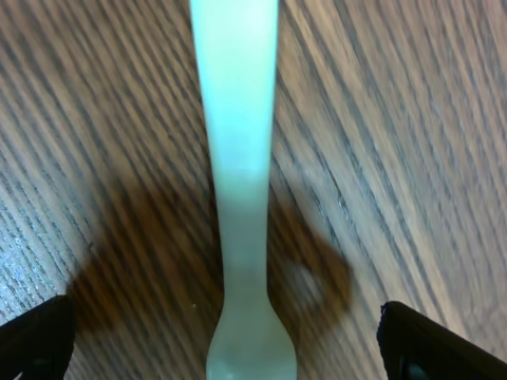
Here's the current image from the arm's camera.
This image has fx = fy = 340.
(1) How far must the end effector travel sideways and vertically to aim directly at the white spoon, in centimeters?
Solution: right by 0.8 and down by 1.5
